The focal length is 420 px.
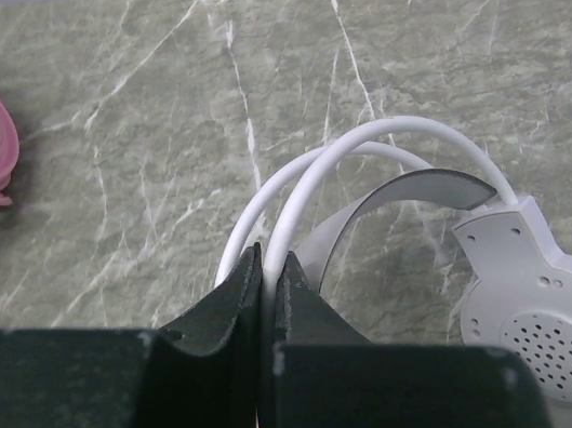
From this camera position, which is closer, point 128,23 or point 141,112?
point 141,112

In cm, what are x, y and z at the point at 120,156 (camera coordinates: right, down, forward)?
(-13.7, -4.8, 35.0)

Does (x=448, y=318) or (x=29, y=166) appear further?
(x=29, y=166)

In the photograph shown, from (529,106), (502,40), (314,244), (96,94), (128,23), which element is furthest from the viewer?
(128,23)

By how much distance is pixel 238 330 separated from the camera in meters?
0.077

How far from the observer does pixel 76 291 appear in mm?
312

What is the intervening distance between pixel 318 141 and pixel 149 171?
13.7cm

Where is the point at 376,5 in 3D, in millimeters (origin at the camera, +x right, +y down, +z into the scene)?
(82, -188, 376)

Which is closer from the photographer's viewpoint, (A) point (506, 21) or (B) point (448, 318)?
(B) point (448, 318)

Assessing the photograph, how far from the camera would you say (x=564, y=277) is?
197mm

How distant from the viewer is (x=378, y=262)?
294 mm

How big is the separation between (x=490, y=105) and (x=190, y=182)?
243 mm

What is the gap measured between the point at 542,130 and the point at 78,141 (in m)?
0.374

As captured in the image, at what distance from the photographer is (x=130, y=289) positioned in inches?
12.13

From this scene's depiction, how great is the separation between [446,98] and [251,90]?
0.159 meters

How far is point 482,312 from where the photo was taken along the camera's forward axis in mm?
234

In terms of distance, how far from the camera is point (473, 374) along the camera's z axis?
32mm

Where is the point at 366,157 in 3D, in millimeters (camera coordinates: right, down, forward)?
(61, -44, 324)

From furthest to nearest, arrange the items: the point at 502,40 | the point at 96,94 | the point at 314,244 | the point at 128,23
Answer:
the point at 128,23 → the point at 96,94 → the point at 502,40 → the point at 314,244

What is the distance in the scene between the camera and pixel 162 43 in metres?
0.389

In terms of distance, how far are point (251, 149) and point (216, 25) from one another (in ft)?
0.456

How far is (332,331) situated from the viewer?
0.254 ft

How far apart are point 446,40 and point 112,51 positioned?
0.300 m
